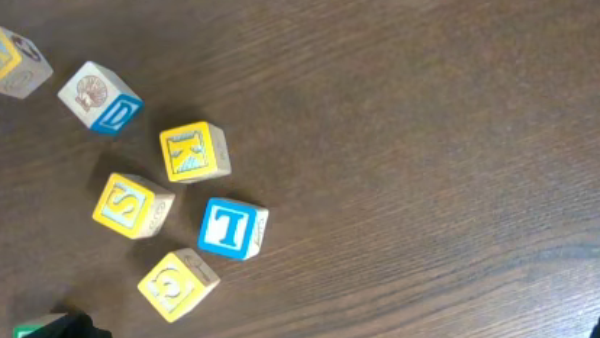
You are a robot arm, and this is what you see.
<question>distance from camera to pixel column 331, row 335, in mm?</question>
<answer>around 292 mm</answer>
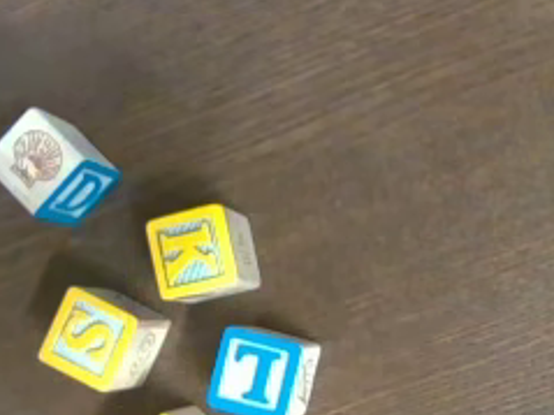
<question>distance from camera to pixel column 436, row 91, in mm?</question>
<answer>around 303 mm</answer>
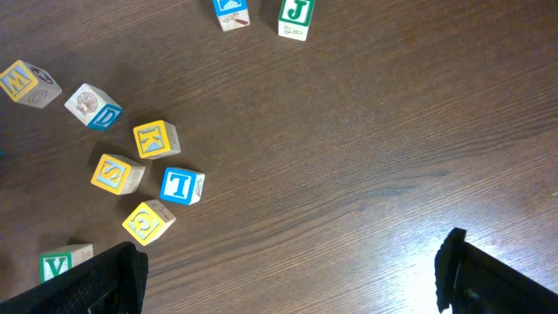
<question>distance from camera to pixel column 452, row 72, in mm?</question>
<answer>around 299 mm</answer>
